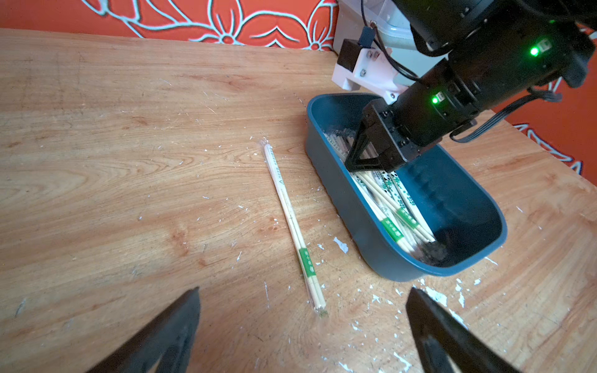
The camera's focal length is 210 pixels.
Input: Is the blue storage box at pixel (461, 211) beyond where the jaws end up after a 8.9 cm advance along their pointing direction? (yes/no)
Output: Yes
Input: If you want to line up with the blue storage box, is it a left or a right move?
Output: Right
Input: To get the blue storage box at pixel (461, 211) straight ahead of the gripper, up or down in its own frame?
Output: Down
